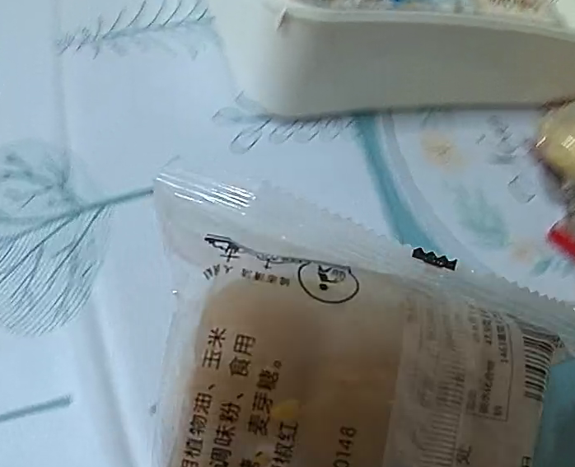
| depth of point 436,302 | 9.3cm |
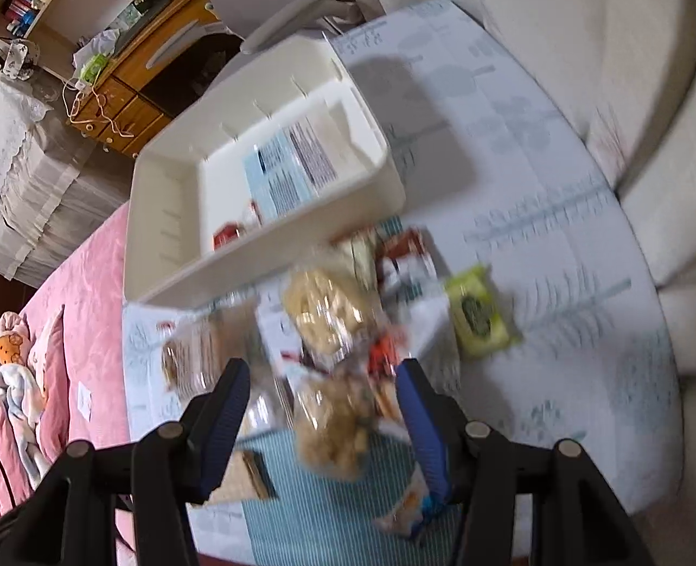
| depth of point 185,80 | 129.7cm |
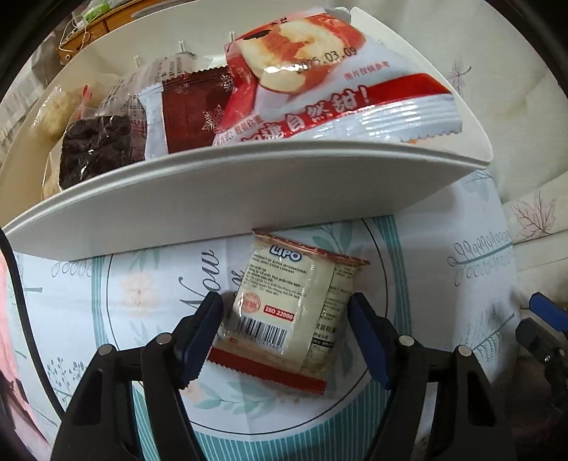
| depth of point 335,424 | 9.9cm |
